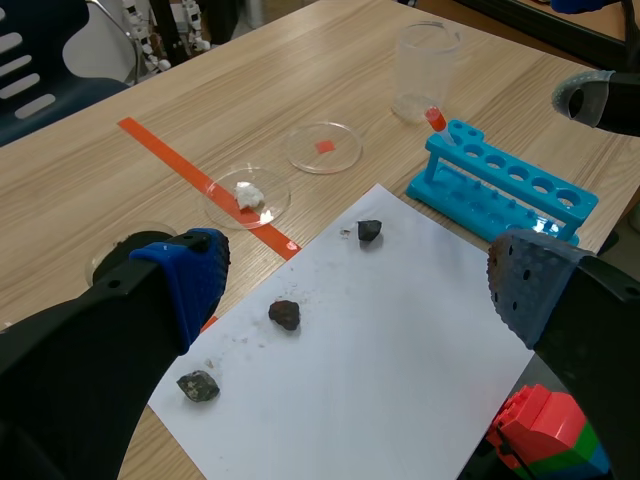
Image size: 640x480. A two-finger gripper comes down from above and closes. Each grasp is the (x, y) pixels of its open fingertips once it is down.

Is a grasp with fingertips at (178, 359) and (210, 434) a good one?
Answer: Yes

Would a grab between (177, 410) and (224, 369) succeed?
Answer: Yes

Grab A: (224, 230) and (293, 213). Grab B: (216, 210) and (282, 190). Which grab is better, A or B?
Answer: B

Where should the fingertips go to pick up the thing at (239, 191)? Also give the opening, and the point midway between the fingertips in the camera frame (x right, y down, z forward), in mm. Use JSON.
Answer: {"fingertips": [[230, 206], [265, 191]], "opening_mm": 40, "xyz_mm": [-79, -51, 416]}

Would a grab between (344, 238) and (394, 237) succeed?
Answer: Yes

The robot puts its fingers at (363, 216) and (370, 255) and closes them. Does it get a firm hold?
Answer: Yes

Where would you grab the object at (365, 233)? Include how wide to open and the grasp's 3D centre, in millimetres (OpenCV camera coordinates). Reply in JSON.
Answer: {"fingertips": [[366, 218], [373, 251]], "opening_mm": 42, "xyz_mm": [45, -12, 384]}

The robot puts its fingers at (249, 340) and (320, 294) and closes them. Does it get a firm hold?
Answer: Yes

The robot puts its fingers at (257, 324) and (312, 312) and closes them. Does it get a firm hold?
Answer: Yes

